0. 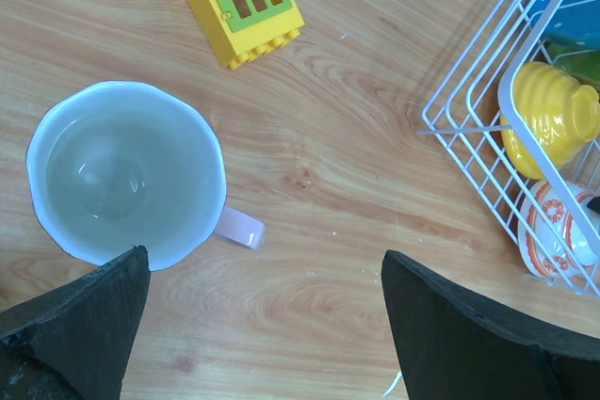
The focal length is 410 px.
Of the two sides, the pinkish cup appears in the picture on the left.
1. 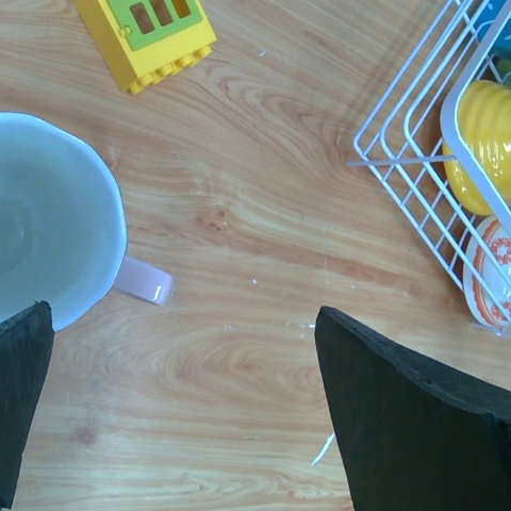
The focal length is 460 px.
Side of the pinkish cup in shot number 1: left.
